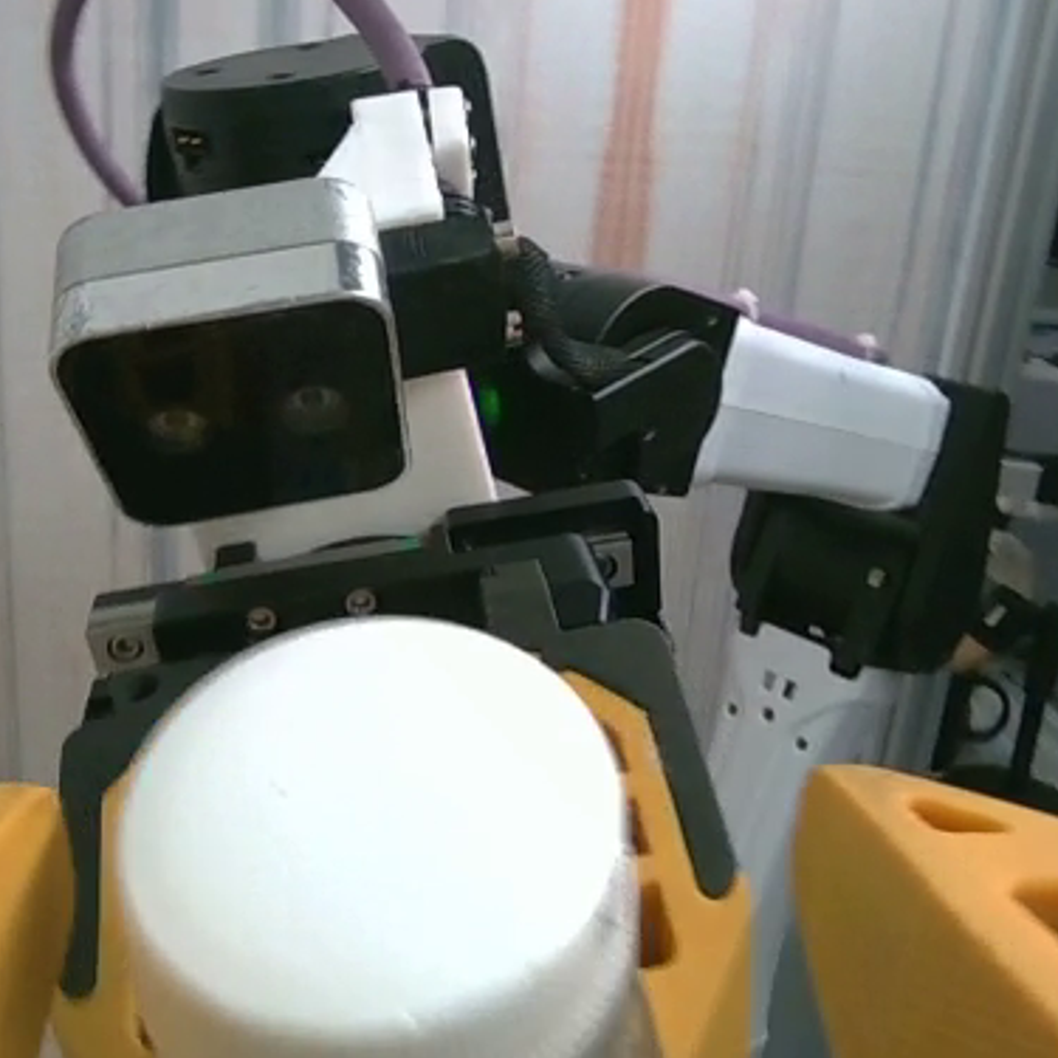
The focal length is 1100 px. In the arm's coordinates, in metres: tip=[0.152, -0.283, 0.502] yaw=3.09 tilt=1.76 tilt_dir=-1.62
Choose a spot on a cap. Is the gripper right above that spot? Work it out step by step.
Cap: at (368, 850)
Spot straight below the gripper: (421, 820)
Offset right in the picture ≈ -0.004 m
Offset up in the picture ≈ -0.016 m
Picture right, in the arm's axes = (cos(yaw), sin(yaw)) = (cos(3.09), sin(3.09)) = (-0.999, 0.052)
Picture up, in the arm's axes = (-sin(yaw), cos(yaw)) = (-0.052, -0.999)
Move = offset right × picture right + offset up × picture up = -0.004 × (-0.999, 0.052) + (-0.016) × (-0.052, -0.999) = (0.005, 0.016) m
New position = tip + move = (0.152, -0.283) + (0.005, 0.016) = (0.157, -0.267) m
Length of the move = √(0.005² + 0.016²) = 0.017 m
Lined up (within 0.02 m)? 0.017 < 0.02, so yes
